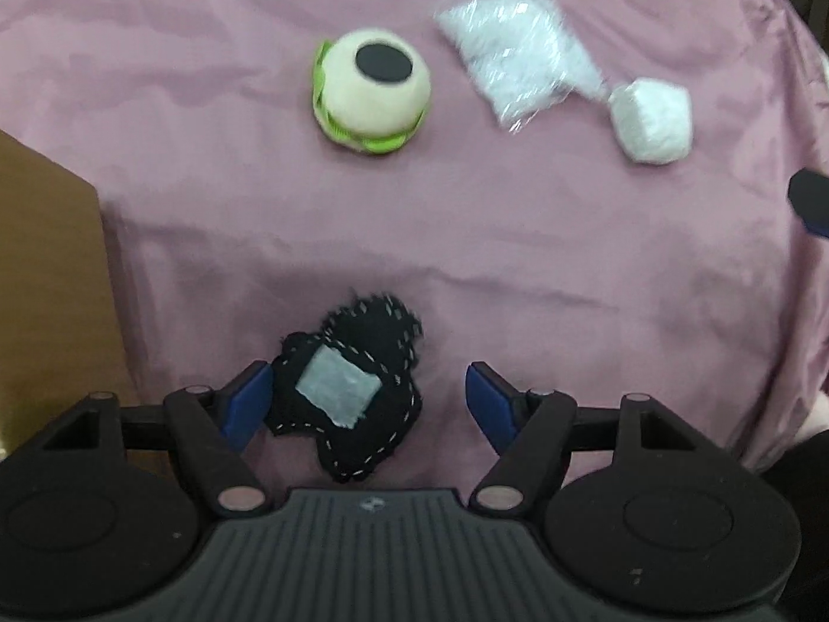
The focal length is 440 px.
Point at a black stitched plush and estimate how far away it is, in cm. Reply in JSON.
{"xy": [355, 394], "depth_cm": 15.3}
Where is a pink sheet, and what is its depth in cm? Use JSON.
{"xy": [198, 166], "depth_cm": 17.7}
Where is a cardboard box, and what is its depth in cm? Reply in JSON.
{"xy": [15, 249], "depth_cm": 9.0}
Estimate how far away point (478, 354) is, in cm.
17.5
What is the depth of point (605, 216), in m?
0.192
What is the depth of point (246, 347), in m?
0.167
